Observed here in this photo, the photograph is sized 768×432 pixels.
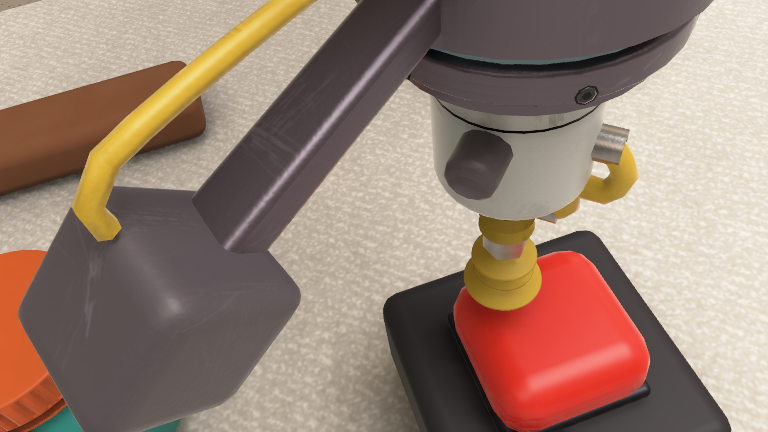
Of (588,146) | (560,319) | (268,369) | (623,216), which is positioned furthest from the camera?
(623,216)

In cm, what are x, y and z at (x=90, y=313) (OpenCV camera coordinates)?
(-3.4, 1.1, 7.3)

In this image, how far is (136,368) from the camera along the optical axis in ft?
0.229

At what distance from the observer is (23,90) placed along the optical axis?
474 mm

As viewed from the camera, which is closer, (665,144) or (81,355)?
(81,355)

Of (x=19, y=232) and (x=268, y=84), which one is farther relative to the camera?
(x=268, y=84)

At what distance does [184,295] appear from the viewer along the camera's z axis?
6.9cm

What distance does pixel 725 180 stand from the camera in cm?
35.1

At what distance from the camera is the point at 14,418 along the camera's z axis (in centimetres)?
21.6

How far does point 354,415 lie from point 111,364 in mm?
232

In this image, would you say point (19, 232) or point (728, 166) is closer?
point (728, 166)

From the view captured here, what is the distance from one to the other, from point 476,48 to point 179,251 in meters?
0.053

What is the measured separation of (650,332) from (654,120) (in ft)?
0.635

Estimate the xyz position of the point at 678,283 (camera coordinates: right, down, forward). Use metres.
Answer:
(0.148, 0.034, 0.314)

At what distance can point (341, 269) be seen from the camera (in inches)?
13.44

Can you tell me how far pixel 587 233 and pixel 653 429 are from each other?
0.085m

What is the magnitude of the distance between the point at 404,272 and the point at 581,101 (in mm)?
238

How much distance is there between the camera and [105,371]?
7.2cm

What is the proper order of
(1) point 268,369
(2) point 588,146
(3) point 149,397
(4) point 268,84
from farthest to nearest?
(4) point 268,84
(1) point 268,369
(2) point 588,146
(3) point 149,397

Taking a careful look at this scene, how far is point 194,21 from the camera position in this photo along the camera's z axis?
0.508 meters

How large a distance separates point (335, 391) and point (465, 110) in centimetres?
20.4

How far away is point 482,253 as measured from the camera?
19.2 centimetres

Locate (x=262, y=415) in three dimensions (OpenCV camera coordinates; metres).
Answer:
(-0.057, 0.094, 0.294)
